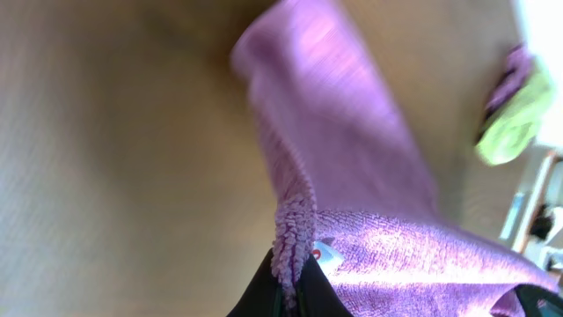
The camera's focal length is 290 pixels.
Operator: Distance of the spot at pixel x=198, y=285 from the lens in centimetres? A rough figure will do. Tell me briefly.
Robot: 21 cm.
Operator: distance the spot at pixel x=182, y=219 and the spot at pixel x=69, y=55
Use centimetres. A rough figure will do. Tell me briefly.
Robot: approx 11 cm
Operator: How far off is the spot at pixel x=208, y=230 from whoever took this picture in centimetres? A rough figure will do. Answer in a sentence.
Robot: It's about 20 cm away.
